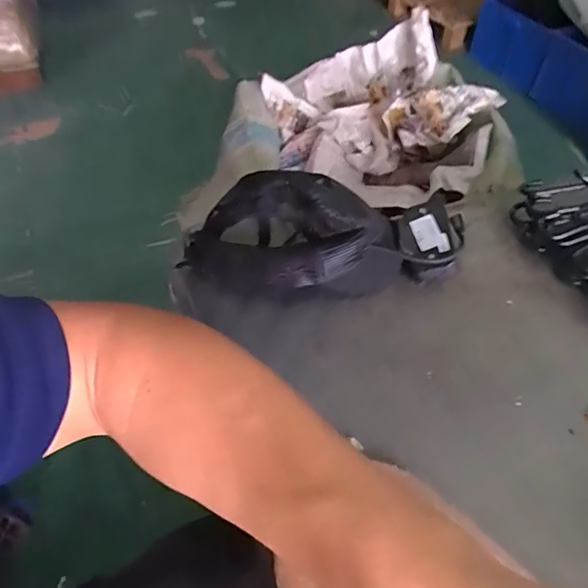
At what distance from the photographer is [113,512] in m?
1.033

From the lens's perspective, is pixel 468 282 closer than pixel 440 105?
Yes

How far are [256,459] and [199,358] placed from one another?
6.1cm

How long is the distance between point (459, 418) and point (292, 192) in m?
0.274

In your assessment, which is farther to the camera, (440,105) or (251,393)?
(440,105)

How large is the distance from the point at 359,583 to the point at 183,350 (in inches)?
5.19

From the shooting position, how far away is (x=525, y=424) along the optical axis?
1.363 feet

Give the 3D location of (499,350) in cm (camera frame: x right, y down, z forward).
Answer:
(20.3, 5.5, 46.0)

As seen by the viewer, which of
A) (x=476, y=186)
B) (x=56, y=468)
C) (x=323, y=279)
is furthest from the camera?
(x=56, y=468)

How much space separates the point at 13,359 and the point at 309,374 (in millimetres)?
279

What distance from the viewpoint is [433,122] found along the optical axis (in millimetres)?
867

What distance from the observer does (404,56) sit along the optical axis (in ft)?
3.359

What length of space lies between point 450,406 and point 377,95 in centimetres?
85.5

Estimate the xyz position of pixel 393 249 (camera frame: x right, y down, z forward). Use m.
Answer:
(0.106, -0.048, 0.496)

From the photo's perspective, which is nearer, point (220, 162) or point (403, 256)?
point (403, 256)

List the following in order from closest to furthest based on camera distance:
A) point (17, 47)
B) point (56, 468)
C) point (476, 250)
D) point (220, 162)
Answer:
1. point (476, 250)
2. point (220, 162)
3. point (56, 468)
4. point (17, 47)

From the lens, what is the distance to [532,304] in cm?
50.4

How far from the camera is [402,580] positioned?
0.512ft

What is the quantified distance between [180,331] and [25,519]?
0.971 m

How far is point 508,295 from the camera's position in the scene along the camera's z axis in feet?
1.663

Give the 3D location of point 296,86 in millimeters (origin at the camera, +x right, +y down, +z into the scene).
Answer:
(6, -464, 1042)

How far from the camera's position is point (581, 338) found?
47.7 cm

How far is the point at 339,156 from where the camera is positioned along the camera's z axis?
2.964ft
